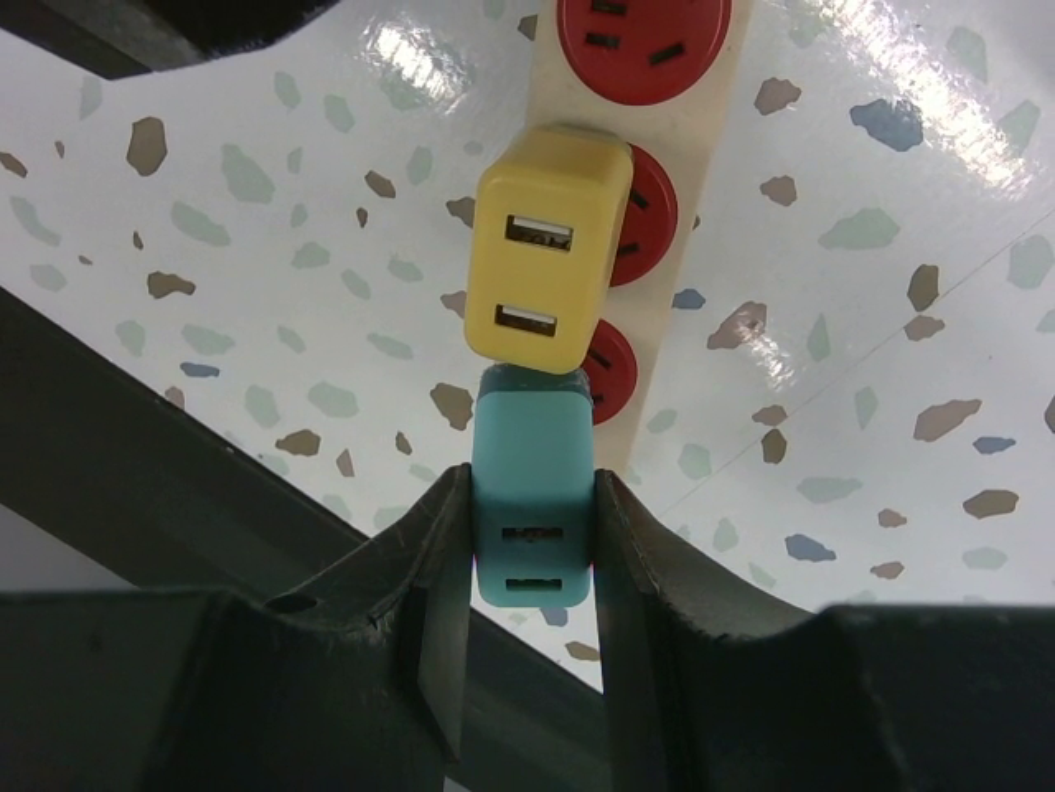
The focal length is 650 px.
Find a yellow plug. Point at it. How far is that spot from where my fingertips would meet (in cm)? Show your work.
Where the fingertips would meet: at (534, 484), depth ≈ 14.9 cm
Yellow plug: at (551, 198), depth ≈ 11.5 cm
Ahead = object depth - fingertip depth = 11.5 - 14.9 = -3.4 cm
Right of the fingertips ≈ 0.3 cm
Down from the fingertips ≈ -5.4 cm
Total distance = √(ahead² + right² + down²) = √((-3.4)² + 0.3² + (-5.4)²) = 6.4 cm
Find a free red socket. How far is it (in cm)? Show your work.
Location: (635, 50)
Edge pixels: (566, 52), (717, 52)
Apparent span = 717 - 566 = 151 px
True span ≈ 3.3 cm
Depth = focal length · true span / apparent span = 650 · 3.3 / 151 = 14.2 cm
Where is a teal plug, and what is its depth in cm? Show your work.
Location: (533, 433)
Edge pixels: (473, 485), (592, 485)
Apparent span = 592 - 473 = 119 px
True span ≈ 2.4 cm
Depth = focal length · true span / apparent span = 650 · 2.4 / 119 = 13.1 cm
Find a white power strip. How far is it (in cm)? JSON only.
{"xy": [679, 131], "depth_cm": 14.9}
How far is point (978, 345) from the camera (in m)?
0.19
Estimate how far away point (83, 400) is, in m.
0.26
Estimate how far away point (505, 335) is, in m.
0.13
